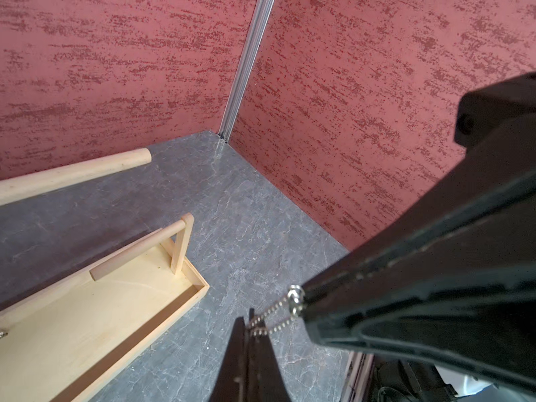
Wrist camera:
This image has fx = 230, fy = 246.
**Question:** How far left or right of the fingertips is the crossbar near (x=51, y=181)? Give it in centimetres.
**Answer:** Left 17.8 centimetres

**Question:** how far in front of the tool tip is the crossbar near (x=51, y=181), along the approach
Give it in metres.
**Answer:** 0.127 metres

